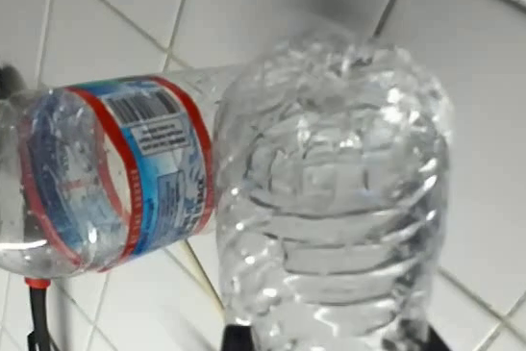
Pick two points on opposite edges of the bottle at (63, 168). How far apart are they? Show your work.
Actual size ≈ 6.2 cm
Opposite edges: (53, 89), (77, 273)
Size in the image = √((77 - 53)² + (273 - 89)²) = 186 px
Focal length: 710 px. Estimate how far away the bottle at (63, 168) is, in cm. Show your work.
Distance = focal length × actual size / size in the image = 710 × 6.2 / 186 = 23.7 cm
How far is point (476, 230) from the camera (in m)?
0.291
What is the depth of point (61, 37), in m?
0.458
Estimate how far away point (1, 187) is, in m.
0.225
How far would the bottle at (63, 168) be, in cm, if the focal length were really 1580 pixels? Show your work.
Distance = focal length × actual size / size in the image = 1580 × 6.2 / 186 = 52.7 cm
